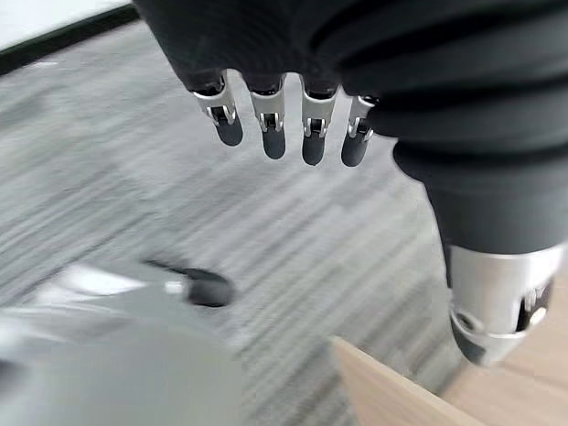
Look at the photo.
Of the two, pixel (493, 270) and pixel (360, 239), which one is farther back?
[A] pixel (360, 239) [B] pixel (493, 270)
A

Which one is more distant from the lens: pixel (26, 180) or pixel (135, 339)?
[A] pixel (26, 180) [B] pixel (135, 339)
A

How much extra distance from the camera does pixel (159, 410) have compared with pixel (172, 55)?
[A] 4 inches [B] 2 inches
A

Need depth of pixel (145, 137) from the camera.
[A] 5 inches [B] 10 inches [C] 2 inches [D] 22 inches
D

